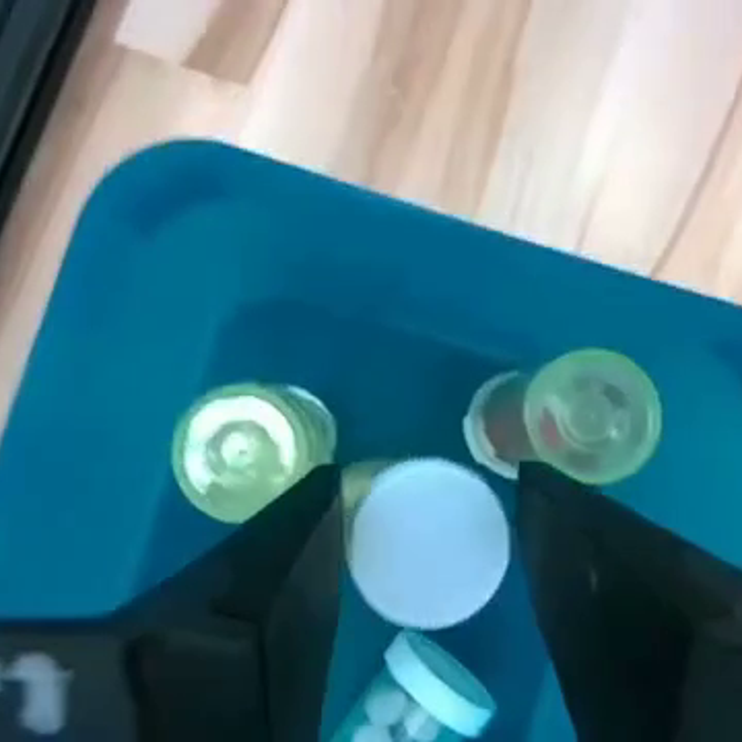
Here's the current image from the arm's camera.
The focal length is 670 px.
- The white cap near (427, 538) is how far from the camera? No need to be exact. Use a full sentence.
- The distance between the camera and the white cap near (427, 538) comes out to 4 inches.
